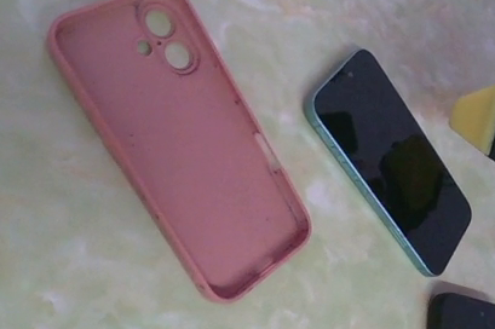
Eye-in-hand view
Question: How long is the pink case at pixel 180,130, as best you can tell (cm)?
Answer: 15.2 cm.

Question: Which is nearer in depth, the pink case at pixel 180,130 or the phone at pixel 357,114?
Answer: The pink case.

